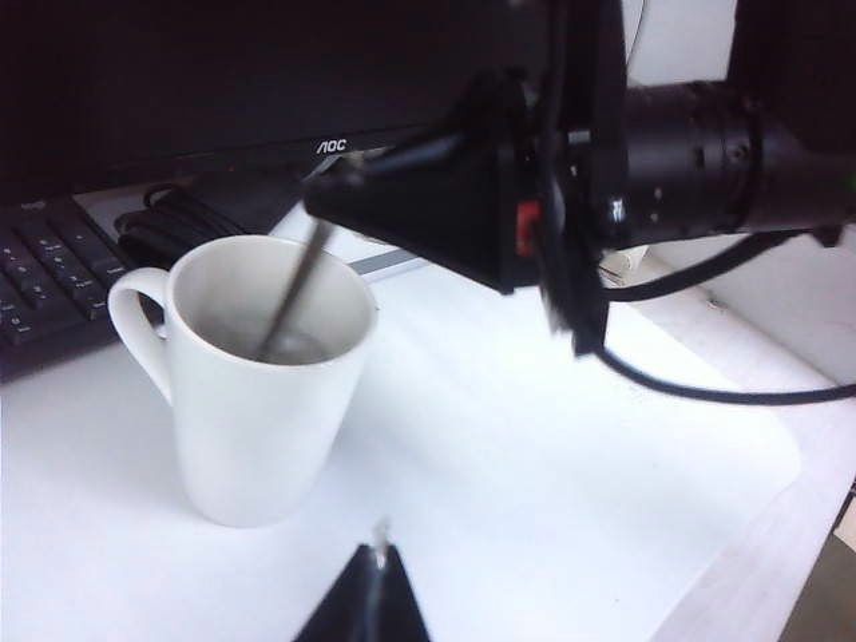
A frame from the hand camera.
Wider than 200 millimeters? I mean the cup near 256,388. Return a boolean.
False
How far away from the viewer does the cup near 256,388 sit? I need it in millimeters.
225 millimeters
